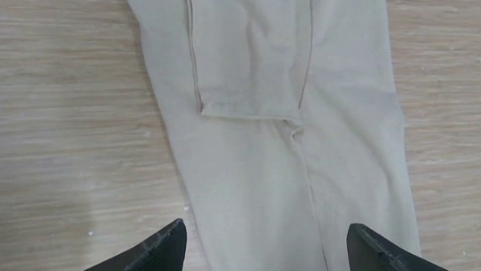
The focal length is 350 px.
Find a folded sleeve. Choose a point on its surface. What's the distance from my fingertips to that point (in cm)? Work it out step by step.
Where the fingertips would meet: at (269, 228), depth ≈ 14.9 cm
Folded sleeve: at (249, 49), depth ≈ 29.2 cm
Ahead = object depth - fingertip depth = 29.2 - 14.9 = 14.3 cm
Right of the fingertips ≈ -1.9 cm
Down from the fingertips ≈ -13.1 cm
Total distance = √(ahead² + right² + down²) = √(14.3² + (-1.9)² + (-13.1)²) = 19.5 cm
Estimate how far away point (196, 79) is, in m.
0.288
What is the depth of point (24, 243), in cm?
28.2
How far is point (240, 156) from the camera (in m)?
0.309
